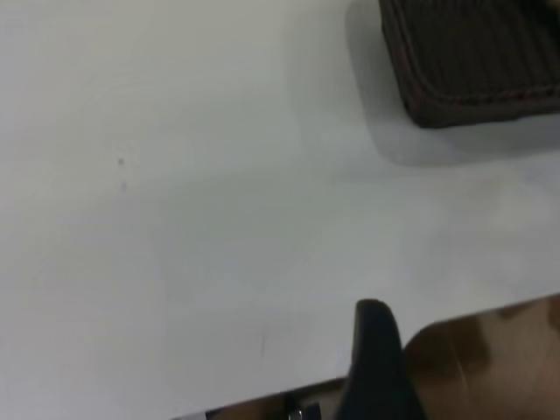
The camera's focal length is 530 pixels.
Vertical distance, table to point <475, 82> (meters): 0.017
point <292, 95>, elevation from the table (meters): 0.000
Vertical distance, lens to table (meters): 0.450
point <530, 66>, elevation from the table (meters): 0.015
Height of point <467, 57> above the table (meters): 0.017
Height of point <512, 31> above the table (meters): 0.016
